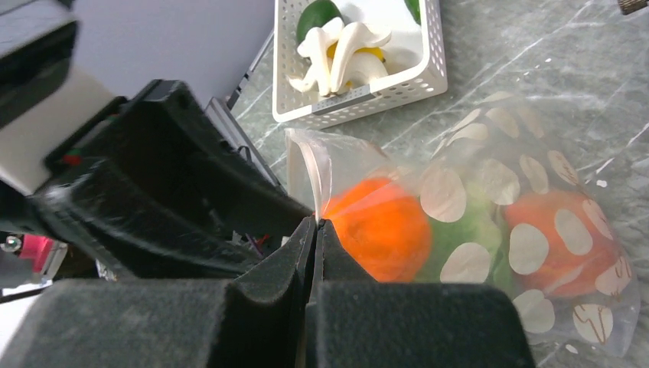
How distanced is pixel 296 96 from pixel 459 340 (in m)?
0.448

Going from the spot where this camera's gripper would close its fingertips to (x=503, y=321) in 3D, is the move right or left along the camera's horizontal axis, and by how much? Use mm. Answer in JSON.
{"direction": "right", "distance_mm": 22}

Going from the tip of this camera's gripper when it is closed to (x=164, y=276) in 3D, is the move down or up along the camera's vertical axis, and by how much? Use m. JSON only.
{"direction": "down", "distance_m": 0.028}

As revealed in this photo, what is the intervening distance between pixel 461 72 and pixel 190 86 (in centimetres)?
50.0

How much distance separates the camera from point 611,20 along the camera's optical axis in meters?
0.295

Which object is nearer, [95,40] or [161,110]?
[161,110]

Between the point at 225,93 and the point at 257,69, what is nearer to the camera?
the point at 257,69

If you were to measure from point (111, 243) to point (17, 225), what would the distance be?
0.279ft

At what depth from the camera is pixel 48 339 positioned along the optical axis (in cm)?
3.0

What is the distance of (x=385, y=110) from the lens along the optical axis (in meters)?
0.422

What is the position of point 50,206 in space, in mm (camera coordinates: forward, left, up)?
(121, 103, -9)

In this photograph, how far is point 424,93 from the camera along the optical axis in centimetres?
36.9

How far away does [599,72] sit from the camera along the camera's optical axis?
0.967 feet

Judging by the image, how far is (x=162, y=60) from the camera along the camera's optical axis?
0.579m

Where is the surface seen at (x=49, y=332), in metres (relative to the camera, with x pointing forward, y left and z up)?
(0.030, 0.026, -0.014)

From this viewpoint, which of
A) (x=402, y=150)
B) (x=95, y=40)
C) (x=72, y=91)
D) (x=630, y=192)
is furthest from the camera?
(x=95, y=40)

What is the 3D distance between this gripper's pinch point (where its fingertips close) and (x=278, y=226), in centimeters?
5.8

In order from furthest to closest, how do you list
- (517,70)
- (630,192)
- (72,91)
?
(517,70), (630,192), (72,91)

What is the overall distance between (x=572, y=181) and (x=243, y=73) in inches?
23.39

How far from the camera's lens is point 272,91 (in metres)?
0.571

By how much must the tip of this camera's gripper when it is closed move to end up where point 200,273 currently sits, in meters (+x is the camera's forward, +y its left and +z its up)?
(0.022, 0.062, -0.028)

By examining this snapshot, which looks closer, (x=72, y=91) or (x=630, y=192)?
(x=72, y=91)

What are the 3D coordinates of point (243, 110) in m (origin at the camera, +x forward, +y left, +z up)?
(0.612, 0.160, 0.132)

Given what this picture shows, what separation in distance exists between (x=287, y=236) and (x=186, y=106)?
9.5 cm

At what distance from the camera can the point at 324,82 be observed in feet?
1.166

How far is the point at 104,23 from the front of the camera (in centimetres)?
49.9

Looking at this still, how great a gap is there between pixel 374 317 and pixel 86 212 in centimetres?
12.9
